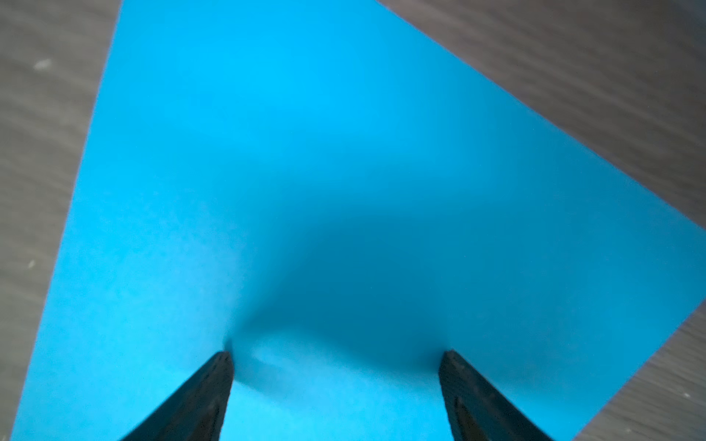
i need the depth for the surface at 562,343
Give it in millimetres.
97 millimeters
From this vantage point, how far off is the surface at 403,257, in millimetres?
87 millimeters
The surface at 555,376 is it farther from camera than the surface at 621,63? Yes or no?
yes
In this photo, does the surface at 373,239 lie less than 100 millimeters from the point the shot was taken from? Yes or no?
yes
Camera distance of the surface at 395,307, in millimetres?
92 millimeters
